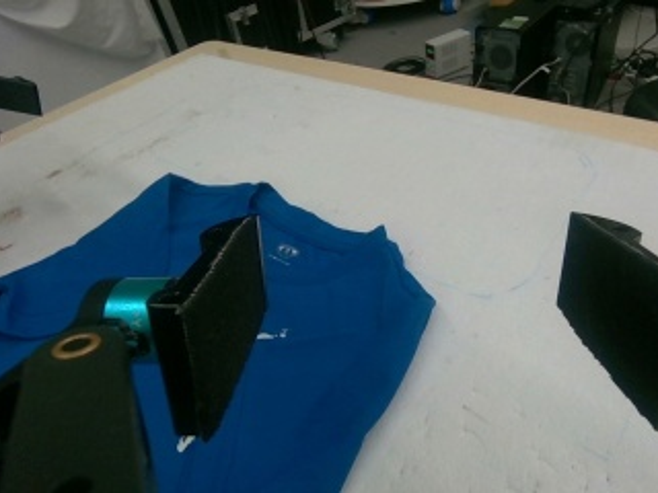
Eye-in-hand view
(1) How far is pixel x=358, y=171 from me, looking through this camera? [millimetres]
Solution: Looks like 380 mm.
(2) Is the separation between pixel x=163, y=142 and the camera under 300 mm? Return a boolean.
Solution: False
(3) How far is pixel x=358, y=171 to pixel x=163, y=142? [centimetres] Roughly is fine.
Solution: roughly 24 cm
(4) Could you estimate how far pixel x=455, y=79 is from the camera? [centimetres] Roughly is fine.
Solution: It's roughly 190 cm from the lens.
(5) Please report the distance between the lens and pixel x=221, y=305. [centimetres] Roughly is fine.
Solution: About 8 cm from the camera.
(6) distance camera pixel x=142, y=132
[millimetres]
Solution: The depth is 520 mm.
